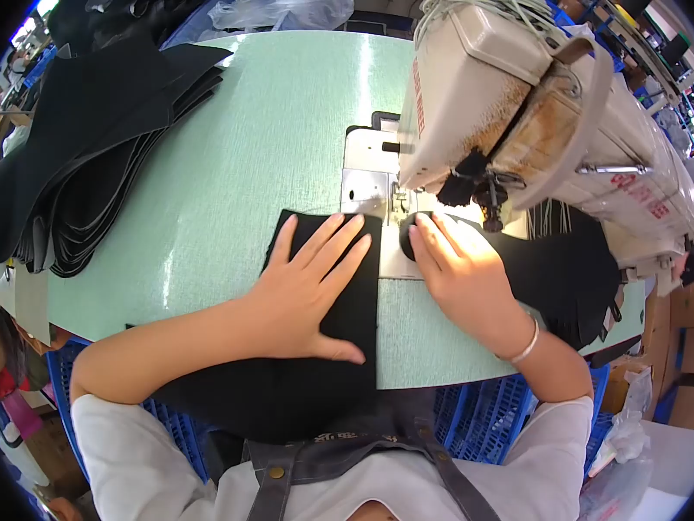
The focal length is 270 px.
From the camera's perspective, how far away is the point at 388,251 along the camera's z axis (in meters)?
0.28

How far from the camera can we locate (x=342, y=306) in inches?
9.86

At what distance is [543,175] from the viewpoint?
0.398 feet

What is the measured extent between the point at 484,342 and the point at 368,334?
114mm

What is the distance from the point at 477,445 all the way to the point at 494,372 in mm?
500

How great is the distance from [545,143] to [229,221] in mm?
285

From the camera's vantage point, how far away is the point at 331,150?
0.952 feet

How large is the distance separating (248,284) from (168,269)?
10.4 cm

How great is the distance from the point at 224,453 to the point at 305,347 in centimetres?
24.8

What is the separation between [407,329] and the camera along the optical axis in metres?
0.27

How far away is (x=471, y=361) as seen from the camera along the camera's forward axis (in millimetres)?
265

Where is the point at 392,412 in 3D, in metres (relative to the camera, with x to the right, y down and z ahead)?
(0.073, 0.248, 0.381)

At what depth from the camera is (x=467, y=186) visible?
13.1 centimetres

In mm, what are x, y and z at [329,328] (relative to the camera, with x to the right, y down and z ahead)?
(-17, 64, 245)

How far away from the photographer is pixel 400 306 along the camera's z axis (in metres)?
0.27

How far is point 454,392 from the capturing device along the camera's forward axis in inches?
30.01

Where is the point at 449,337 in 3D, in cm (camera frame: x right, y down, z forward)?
(11.2, 8.5, 26.9)

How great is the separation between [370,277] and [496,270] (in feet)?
0.40
